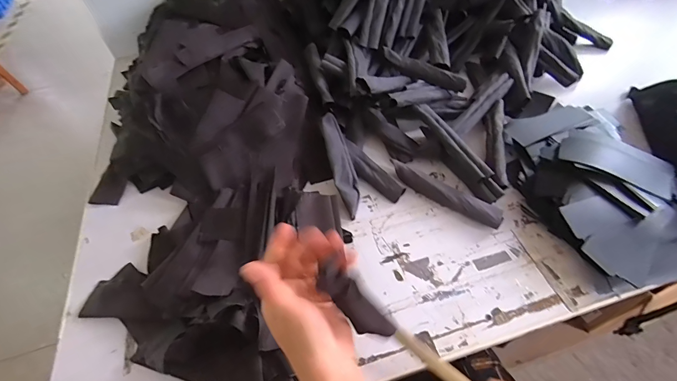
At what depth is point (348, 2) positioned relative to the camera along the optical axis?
0.668 m

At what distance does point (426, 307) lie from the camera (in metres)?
0.442

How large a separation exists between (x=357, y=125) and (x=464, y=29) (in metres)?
0.316

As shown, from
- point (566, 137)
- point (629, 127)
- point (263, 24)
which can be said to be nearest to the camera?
point (566, 137)

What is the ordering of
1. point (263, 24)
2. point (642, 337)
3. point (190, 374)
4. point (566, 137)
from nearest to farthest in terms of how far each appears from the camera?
point (190, 374)
point (566, 137)
point (263, 24)
point (642, 337)

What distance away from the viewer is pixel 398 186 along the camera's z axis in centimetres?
54.2

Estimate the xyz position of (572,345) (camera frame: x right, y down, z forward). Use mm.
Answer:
(720, 476, 1072)

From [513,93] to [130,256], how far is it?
699 millimetres

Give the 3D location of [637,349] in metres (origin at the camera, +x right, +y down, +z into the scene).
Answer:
(0.897, 0.476, 1.046)

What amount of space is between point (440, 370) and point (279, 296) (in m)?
0.175

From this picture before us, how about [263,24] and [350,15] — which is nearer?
[350,15]

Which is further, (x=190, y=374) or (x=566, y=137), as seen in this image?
(x=566, y=137)

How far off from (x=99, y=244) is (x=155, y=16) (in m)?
0.495

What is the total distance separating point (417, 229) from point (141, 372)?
39.9cm

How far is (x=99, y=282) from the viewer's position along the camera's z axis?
0.488m

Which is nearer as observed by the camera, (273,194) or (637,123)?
(273,194)

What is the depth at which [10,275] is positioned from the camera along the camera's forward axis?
1.402 m

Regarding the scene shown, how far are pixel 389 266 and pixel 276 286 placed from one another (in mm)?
219

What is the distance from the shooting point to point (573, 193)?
1.596 ft

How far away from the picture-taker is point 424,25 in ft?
2.370

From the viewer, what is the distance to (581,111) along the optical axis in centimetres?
60.7

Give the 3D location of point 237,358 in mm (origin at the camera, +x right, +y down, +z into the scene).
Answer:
(-114, 189, 392)

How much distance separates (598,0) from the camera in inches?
37.47
